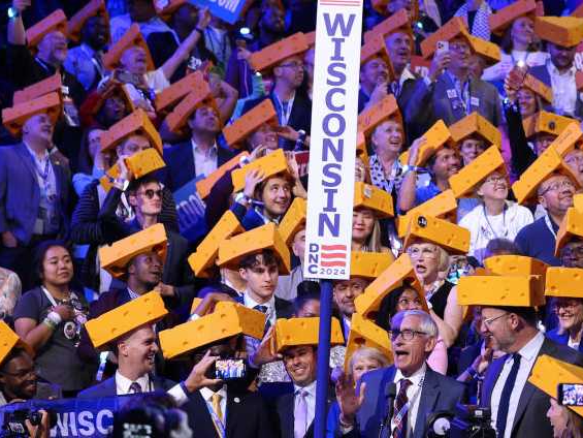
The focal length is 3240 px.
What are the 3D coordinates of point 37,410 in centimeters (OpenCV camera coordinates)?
(-124, 94, 1589)

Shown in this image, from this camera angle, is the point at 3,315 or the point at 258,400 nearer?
the point at 258,400

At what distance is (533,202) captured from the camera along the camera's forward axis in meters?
23.4

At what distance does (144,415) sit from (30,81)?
57.5 feet

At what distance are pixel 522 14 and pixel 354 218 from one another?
9065mm

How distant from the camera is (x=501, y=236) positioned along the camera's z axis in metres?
22.6

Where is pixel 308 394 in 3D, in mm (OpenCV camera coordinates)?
(90, 950, 17594)

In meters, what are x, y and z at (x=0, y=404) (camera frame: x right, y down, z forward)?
(-1.65, 1.05, 18.39)

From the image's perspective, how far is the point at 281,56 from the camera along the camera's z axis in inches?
1069

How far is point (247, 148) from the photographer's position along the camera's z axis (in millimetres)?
25723

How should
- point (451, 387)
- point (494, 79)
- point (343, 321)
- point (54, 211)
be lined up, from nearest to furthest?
1. point (451, 387)
2. point (343, 321)
3. point (54, 211)
4. point (494, 79)

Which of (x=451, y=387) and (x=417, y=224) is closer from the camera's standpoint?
(x=451, y=387)

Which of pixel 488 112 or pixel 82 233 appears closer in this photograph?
pixel 82 233

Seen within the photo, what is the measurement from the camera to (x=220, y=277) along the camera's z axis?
70.4 ft

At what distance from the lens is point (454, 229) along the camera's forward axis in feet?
68.1

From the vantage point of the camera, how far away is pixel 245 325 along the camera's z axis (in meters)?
17.7

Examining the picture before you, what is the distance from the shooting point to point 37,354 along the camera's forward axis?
19827 millimetres

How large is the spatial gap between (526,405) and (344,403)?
2.96ft

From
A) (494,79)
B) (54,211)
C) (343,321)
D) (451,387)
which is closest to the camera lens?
(451,387)

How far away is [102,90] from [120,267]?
6.44m

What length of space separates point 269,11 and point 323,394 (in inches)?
664

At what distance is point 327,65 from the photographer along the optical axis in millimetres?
14562

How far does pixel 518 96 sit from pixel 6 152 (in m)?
4.89
